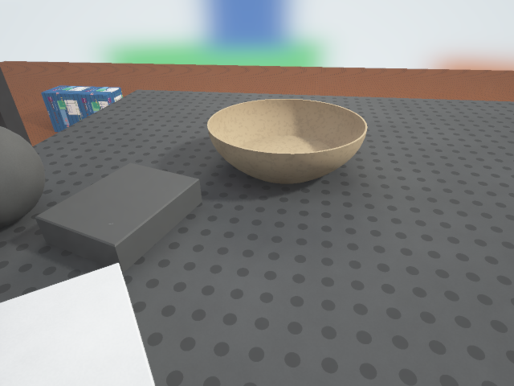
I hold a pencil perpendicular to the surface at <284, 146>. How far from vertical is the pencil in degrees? 0°.
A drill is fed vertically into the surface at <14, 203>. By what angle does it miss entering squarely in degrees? 74°.
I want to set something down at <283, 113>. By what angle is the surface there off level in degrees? 65°.
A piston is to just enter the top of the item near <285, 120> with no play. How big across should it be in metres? 0.13 m.
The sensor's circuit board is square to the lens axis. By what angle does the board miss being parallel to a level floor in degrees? 58°.
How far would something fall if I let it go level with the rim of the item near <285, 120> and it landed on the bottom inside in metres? 0.03 m.
